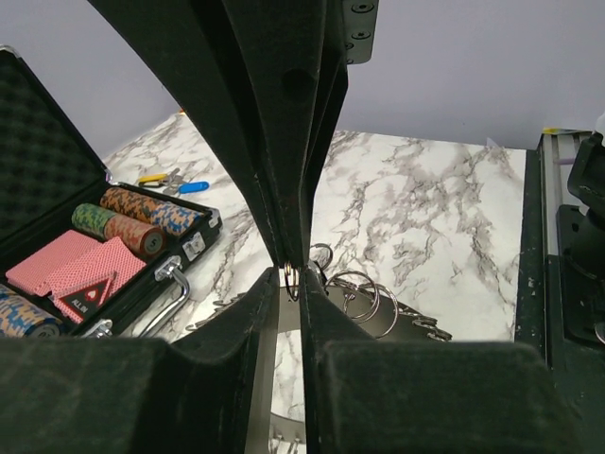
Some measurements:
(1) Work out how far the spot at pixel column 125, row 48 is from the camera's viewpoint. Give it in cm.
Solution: Somewhere near 70.6 cm.
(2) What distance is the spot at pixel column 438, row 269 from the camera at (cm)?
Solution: Roughly 40.3 cm.
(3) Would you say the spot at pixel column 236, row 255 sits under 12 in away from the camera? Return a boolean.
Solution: false
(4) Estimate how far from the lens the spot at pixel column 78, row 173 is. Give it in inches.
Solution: The camera is 20.9 in from the spot at pixel column 78, row 173.
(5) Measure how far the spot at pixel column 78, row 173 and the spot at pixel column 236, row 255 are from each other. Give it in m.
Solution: Approximately 0.280 m.
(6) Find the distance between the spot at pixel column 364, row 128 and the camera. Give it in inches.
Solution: The depth is 27.9 in.
